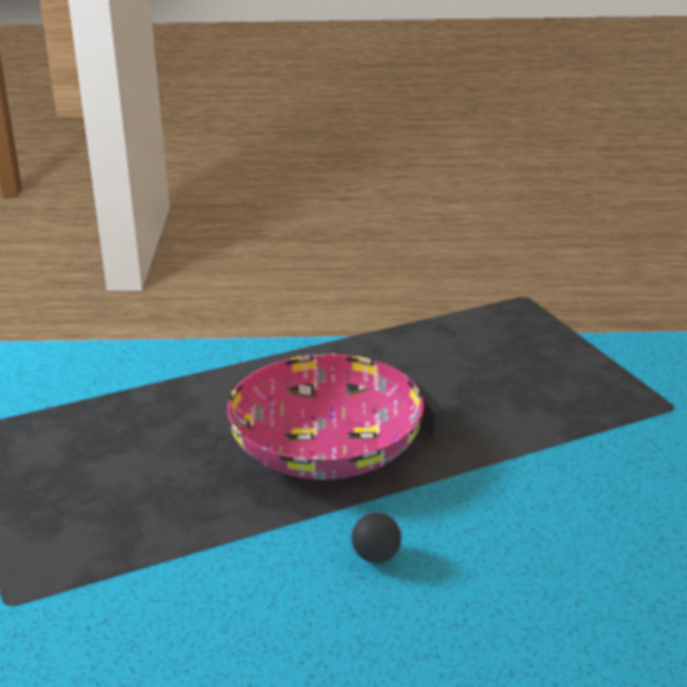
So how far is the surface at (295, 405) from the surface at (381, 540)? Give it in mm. 239
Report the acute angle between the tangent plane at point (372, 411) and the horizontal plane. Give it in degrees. 30
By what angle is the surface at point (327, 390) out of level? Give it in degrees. 39
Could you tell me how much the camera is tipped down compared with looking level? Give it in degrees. 29
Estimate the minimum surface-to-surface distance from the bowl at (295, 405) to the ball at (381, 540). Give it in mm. 57
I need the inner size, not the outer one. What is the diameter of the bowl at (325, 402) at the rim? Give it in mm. 171
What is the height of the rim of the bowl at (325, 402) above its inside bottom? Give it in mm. 44
